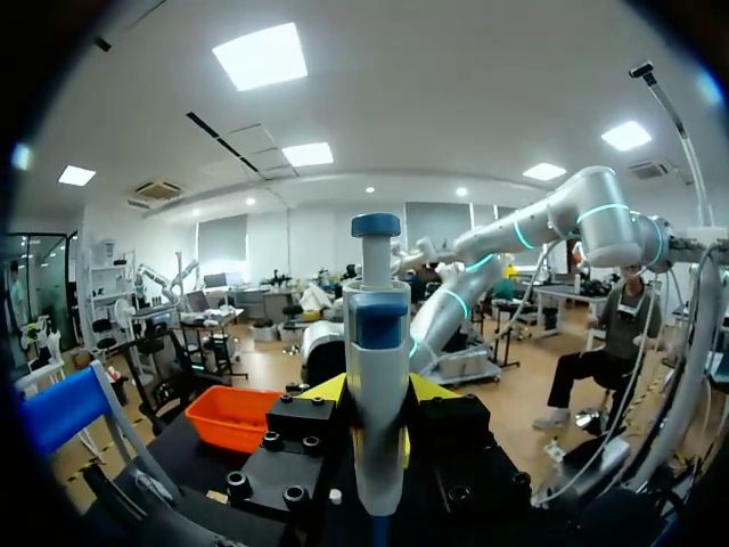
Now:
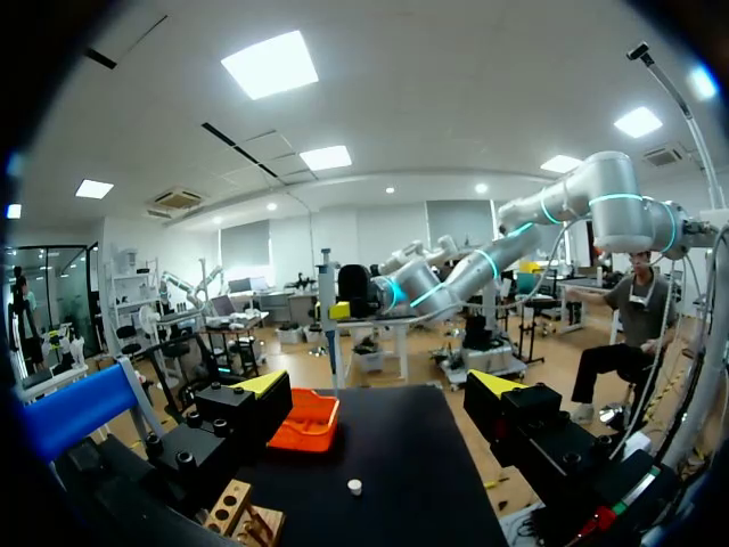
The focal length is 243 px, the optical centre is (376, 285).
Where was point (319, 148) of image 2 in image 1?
[301, 144]
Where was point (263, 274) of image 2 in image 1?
[239, 269]
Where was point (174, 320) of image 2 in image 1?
[149, 315]
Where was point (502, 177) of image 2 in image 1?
[483, 182]
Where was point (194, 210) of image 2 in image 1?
[173, 201]
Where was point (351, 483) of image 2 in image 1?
[332, 493]
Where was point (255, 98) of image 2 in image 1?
[243, 89]
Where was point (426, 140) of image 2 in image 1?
[410, 142]
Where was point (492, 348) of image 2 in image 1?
[467, 351]
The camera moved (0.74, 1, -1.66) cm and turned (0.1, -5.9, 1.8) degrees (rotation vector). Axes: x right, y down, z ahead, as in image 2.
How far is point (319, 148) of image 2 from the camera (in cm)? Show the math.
Match in image 1: (301, 144)
Lens distortion: too large to triangulate
Depth by eye ≈ 258.6 cm
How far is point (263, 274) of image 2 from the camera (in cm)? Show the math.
Match in image 1: (239, 269)
Lens distortion: too large to triangulate
Depth by eye ≈ 536.8 cm
